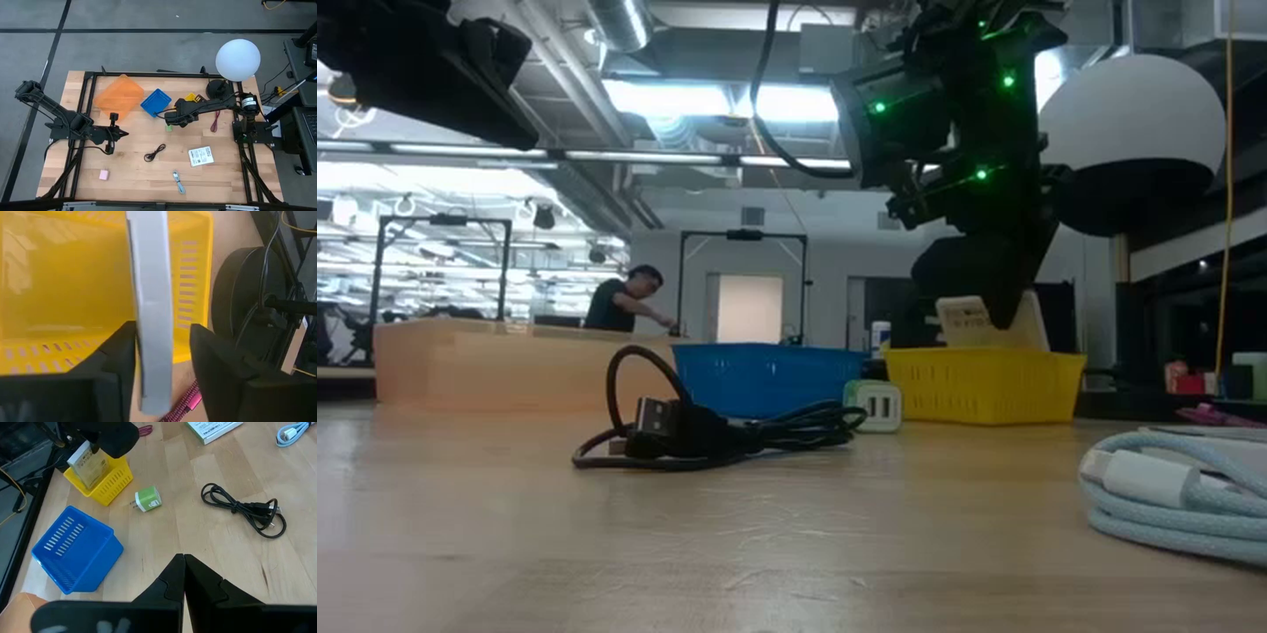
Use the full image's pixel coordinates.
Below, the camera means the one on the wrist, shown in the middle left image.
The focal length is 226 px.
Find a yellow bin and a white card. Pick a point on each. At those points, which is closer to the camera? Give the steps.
Yellow bin: at (30, 278), depth: about 15.1 cm
White card: at (150, 298), depth: about 8.3 cm
Comparison: 8.3 < 15.1
Answer: white card
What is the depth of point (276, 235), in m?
0.33
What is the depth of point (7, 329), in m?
0.14
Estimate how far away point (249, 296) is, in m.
0.28
